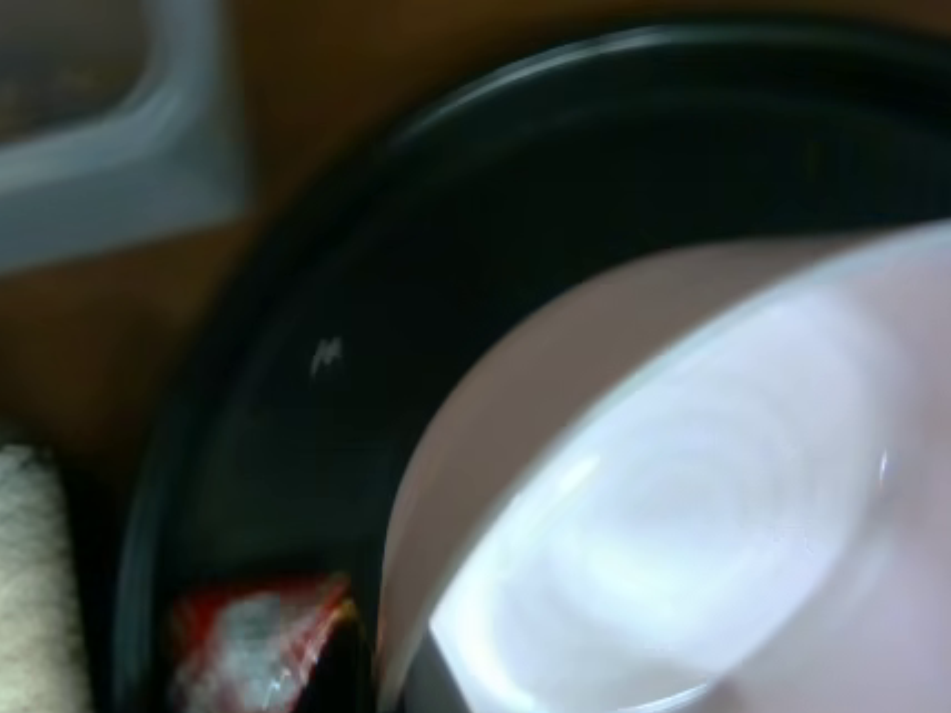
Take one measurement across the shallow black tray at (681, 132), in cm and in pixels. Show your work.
Actual span ≈ 28.5 cm
Edge pixels: (120, 566), (933, 40)
Apparent span = √((933 - 120)² + (566 - 40)²) = 968 px
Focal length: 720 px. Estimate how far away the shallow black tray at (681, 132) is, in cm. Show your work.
Depth = focal length × actual span / apparent span = 720 × 28.5 / 968 = 21.2 cm
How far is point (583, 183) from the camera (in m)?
0.23
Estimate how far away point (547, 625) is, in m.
0.13
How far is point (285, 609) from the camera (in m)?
0.22
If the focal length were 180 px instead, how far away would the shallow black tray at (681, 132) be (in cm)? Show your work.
Depth = focal length × actual span / apparent span = 180 × 28.5 / 968 = 5.3 cm
